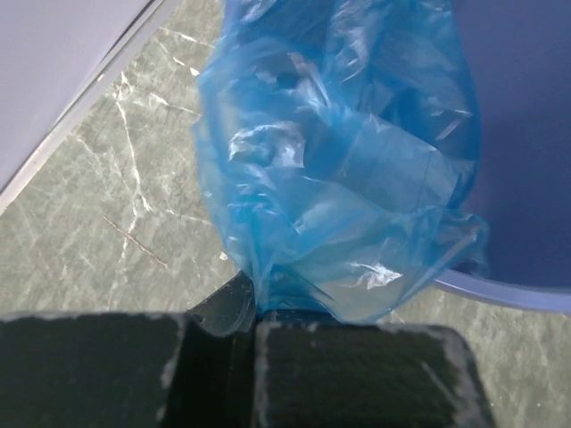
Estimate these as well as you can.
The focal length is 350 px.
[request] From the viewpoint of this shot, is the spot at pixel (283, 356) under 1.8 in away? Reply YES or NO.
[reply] YES
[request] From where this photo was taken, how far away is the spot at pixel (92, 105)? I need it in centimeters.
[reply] ~46.7 cm
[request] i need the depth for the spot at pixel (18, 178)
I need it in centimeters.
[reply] ~45.0 cm
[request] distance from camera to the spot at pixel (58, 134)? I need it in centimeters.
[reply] ~46.3 cm
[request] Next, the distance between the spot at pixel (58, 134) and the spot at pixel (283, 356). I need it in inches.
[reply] ~21.3 in
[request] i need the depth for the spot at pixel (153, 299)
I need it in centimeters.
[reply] ~39.5 cm
